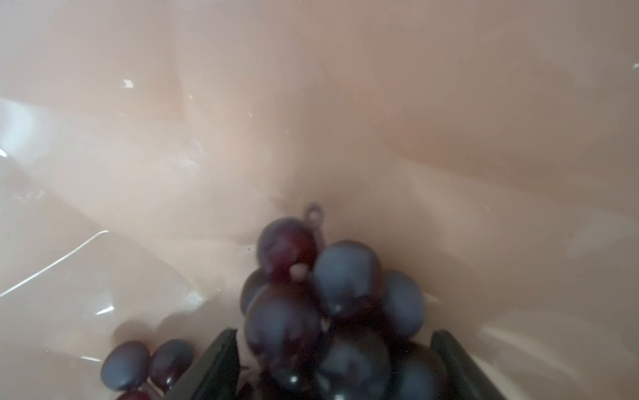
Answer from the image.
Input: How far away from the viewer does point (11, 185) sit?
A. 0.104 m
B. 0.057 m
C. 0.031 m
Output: A.
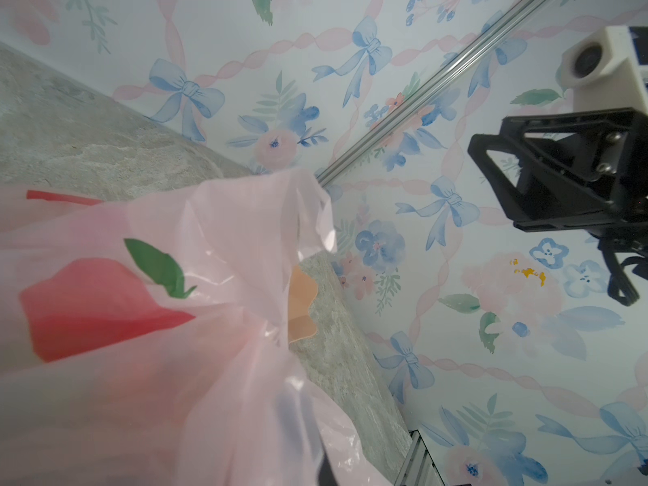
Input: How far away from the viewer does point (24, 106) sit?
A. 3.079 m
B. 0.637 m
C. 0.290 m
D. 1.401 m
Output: C.
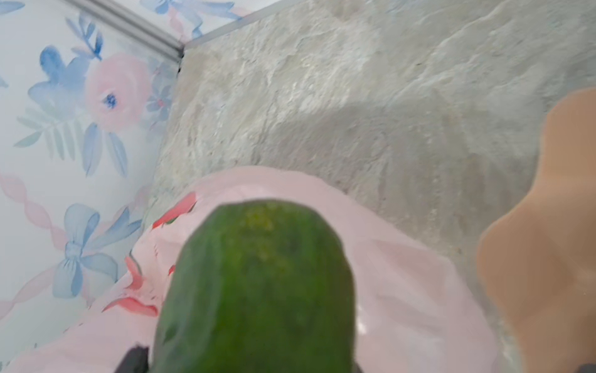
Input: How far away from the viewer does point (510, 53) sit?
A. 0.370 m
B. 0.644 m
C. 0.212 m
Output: A.
